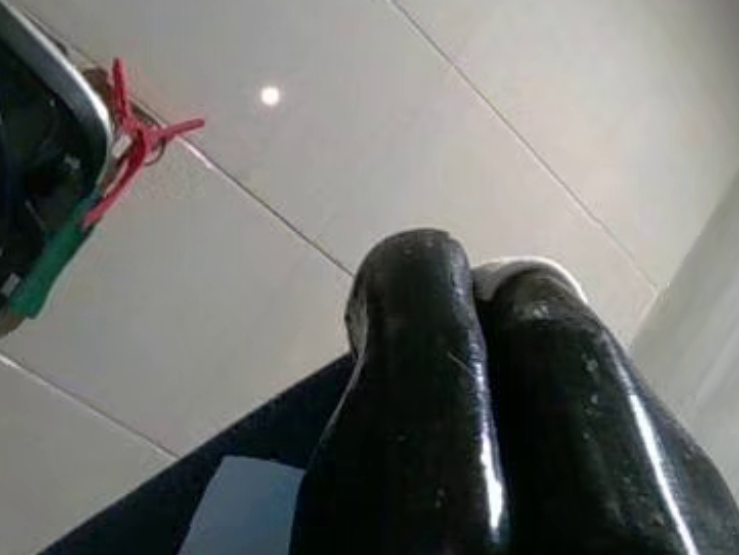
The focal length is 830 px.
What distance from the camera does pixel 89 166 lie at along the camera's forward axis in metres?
0.574

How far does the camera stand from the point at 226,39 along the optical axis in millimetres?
851

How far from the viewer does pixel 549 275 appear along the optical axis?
0.298 ft

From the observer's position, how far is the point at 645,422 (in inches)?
2.48

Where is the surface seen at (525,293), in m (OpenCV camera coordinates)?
(0.016, 0.002, 0.082)

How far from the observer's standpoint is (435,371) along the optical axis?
6.6 cm

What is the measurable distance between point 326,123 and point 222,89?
0.124 metres

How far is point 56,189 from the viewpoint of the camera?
56.4 cm

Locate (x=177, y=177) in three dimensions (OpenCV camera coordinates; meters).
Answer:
(-0.198, -0.105, 0.857)

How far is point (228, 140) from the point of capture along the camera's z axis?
87.3cm

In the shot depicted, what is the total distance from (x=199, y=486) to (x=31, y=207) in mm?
522

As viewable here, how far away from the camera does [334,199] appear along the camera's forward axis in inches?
37.19

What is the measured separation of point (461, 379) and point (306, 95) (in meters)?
0.865

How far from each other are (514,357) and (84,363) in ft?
2.776

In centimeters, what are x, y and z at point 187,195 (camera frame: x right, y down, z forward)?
(-19.0, -8.7, 86.7)

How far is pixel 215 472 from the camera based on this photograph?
3.36 inches

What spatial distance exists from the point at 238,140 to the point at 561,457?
0.848m

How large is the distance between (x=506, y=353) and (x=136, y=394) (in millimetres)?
864
